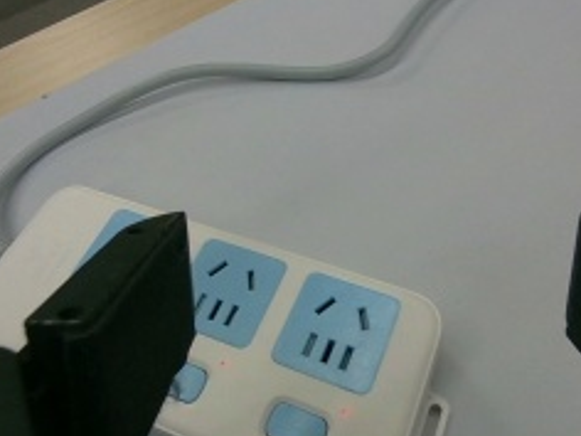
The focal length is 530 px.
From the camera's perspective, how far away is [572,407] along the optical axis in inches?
6.99

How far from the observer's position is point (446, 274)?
212 mm

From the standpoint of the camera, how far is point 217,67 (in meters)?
0.290

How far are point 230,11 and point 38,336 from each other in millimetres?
295

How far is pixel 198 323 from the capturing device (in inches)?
7.31

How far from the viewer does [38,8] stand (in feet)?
5.610

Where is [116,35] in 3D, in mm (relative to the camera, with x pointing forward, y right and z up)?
(370, -117, 124)

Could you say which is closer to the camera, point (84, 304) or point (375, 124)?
point (84, 304)

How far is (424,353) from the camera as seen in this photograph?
0.548 ft

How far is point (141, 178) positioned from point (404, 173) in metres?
0.127

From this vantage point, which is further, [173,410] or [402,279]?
[402,279]

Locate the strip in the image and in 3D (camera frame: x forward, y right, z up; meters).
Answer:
[311,343], at (0.175, 0.007, -0.041)

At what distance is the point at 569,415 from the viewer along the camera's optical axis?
0.579ft

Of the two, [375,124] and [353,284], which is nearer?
[353,284]

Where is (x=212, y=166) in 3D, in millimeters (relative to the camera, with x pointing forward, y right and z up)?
(263, -37, 25)

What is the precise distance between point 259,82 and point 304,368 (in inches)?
6.74

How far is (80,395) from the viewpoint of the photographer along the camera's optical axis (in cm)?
7.0

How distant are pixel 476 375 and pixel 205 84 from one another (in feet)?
0.666
